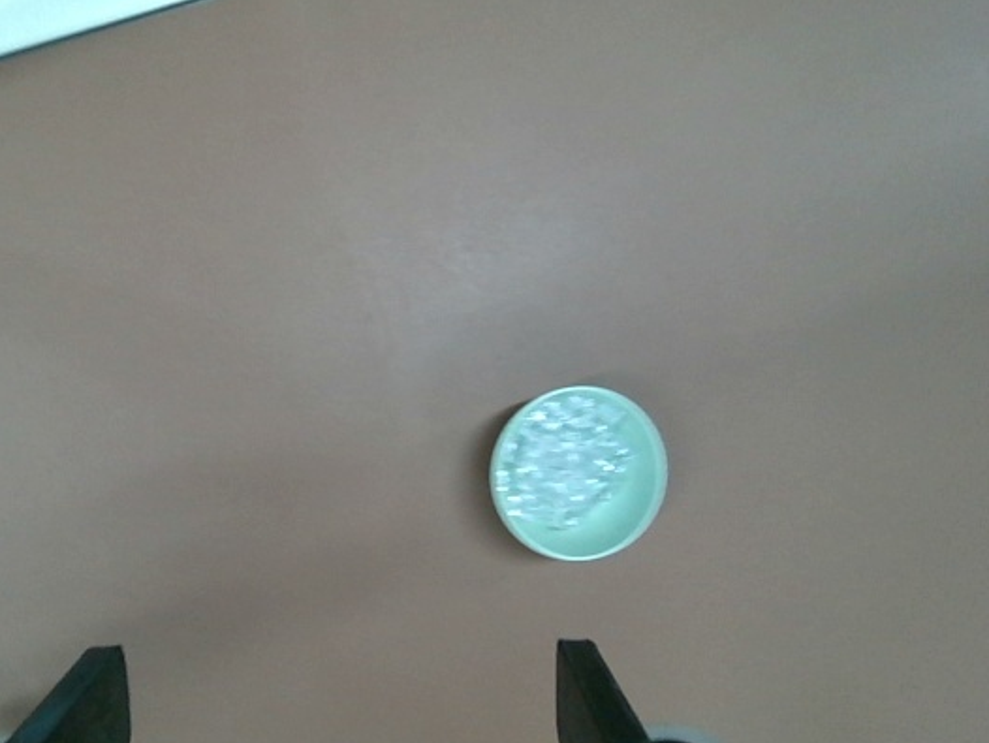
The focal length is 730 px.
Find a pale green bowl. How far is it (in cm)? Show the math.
Position in the image: (615, 523)
Edge pixels: (578, 386), (578, 559)
Apparent span = 559 − 386 = 173 px
Physical span ≈ 13.8 cm
Distance from the camera = focal length × physical span ÷ apparent span = 730 × 13.8 ÷ 173 = 58.2 cm
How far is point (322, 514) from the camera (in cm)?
59.8
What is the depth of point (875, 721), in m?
0.64
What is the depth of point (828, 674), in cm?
63.7
